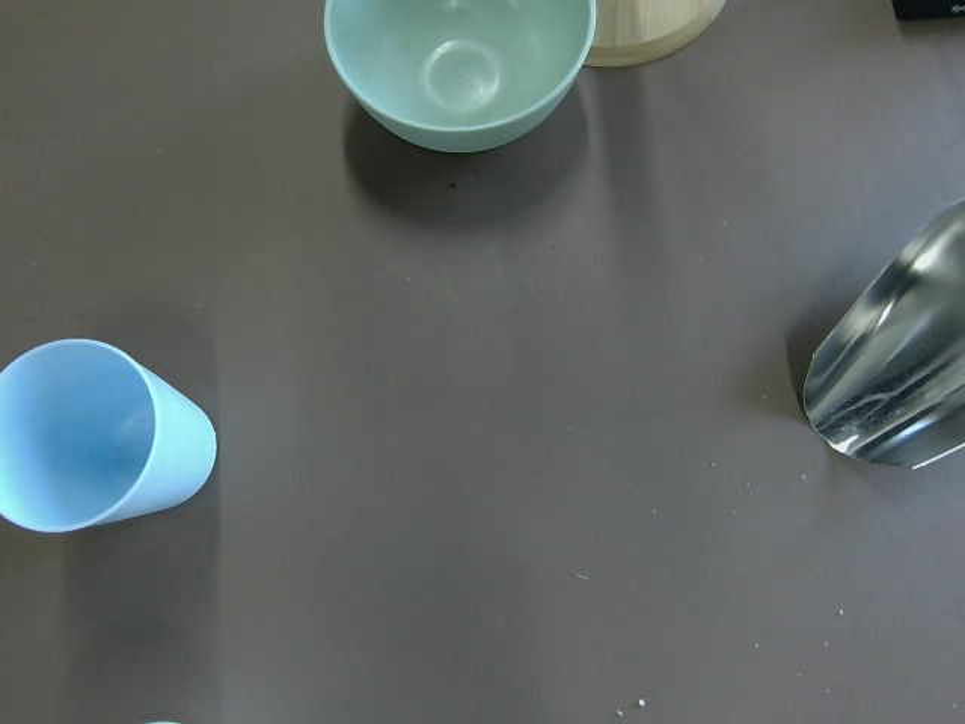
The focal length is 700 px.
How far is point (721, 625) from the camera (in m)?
0.325
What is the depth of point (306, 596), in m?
0.335
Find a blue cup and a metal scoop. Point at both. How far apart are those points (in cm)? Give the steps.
Blue cup: pixel (100, 438), depth ≈ 34.7 cm
Metal scoop: pixel (890, 377), depth ≈ 32.5 cm
Difference in the image plane ≈ 38.2 cm
Depth difference = 34.7 - 32.5 = 2.2 cm
Total distance = √(difference in the image plane² + depth difference²) = √(38.2² + 2.2²) = 38.3 cm
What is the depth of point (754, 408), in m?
0.348
